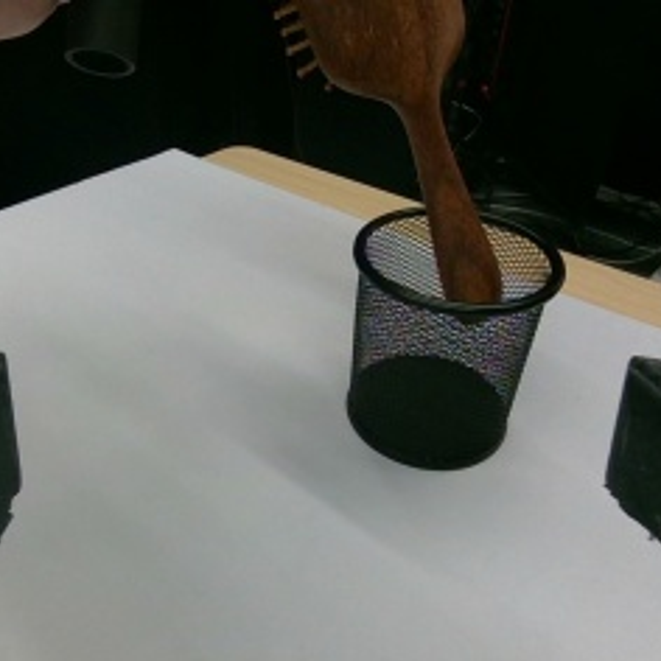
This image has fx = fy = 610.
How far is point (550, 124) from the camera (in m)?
1.58
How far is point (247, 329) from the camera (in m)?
0.39
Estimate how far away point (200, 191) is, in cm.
55.4
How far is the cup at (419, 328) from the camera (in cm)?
26.3
